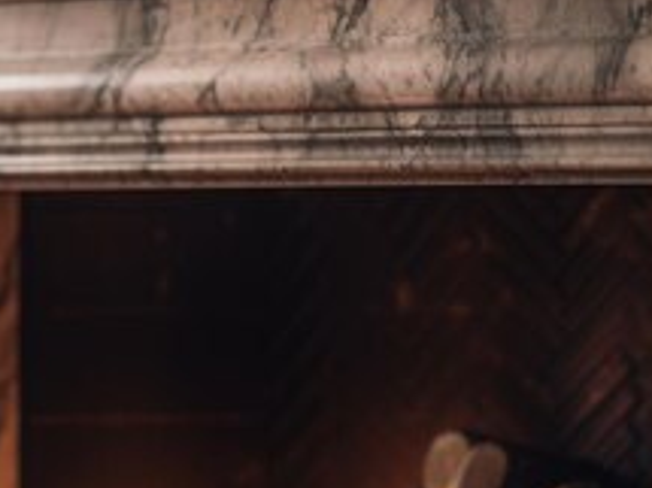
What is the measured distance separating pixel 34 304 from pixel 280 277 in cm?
36

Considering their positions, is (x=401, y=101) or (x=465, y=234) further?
(x=465, y=234)

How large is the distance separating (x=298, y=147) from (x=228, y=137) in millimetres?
112

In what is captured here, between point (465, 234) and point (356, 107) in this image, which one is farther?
point (465, 234)

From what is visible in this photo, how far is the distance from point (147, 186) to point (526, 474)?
2.12 feet

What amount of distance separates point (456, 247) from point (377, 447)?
1.05 feet

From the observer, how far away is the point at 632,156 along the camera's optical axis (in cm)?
284

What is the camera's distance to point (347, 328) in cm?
382

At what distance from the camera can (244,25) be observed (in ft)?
10.5

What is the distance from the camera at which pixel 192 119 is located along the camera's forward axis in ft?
10.7

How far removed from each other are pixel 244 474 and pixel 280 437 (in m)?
0.08

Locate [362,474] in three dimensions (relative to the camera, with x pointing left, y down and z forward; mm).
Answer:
(-52, 329, 3818)

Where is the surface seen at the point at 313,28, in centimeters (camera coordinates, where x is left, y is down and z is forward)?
(1, -25, 311)

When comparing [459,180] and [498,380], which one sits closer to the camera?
[459,180]

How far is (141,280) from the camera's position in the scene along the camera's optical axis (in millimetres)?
3894

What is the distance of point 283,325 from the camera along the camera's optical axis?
389 cm

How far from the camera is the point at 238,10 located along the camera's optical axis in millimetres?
3189

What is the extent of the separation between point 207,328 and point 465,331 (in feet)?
1.37

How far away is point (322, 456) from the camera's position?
12.7 feet

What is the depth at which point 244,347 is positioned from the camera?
3908mm

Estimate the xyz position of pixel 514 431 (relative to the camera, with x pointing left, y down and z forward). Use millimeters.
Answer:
(-257, 257, 3665)
